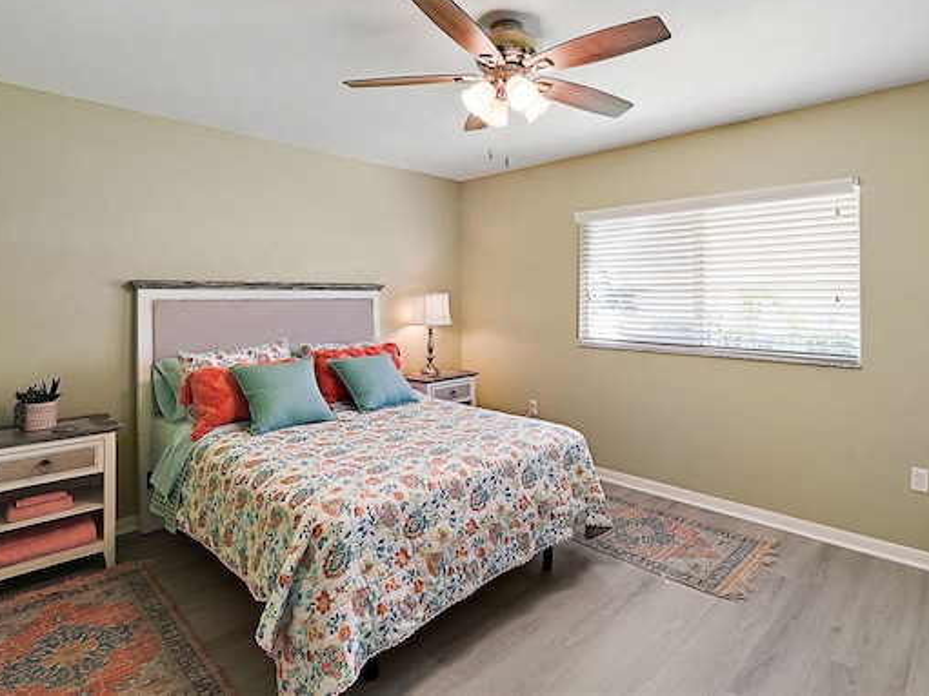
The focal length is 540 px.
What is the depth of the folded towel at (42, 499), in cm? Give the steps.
Endpoints: (13, 504), (69, 493)
True size ≈ 26.7 cm
Apparent size = √((69 - 13)² + (504 - 493)²) = 57 px
Distance from the camera = focal length × true size / apparent size = 540 × 26.7 / 57 = 252.9 cm
